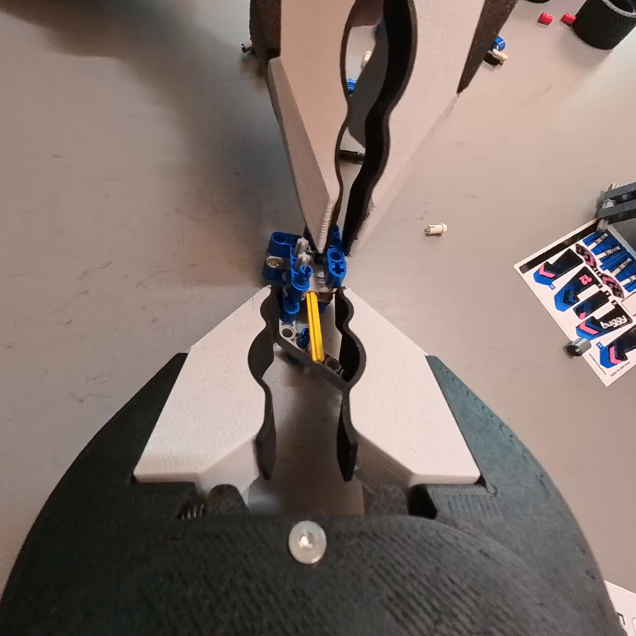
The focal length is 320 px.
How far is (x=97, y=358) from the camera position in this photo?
13.7cm

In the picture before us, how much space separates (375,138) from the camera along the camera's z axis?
114 mm

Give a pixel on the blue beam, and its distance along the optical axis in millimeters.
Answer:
[335,263], 131 millimeters

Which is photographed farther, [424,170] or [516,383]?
[424,170]

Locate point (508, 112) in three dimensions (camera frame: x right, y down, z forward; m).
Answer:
(0.135, -0.146, 0.233)

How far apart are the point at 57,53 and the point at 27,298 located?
0.15 metres

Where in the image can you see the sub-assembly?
(309, 352)

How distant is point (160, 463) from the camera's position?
6.3 cm

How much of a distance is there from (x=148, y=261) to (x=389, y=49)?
0.13 metres

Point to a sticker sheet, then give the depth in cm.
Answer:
(603, 308), 19.2 cm

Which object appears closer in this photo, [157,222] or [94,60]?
[157,222]

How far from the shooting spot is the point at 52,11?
0.19m

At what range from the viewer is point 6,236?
145mm

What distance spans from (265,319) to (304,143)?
6.0 cm

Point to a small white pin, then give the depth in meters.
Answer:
[435,229], 0.184 meters

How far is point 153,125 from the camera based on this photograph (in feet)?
0.59

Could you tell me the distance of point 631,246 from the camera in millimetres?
212

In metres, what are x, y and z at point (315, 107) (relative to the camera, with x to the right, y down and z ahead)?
(-0.001, -0.066, 0.100)

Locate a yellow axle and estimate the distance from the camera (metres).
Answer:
(314, 325), 0.128 metres

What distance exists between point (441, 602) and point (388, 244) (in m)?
0.16

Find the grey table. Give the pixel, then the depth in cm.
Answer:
(90, 226), 15.4 cm

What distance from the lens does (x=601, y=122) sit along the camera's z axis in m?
0.25

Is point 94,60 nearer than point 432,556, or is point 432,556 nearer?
point 432,556
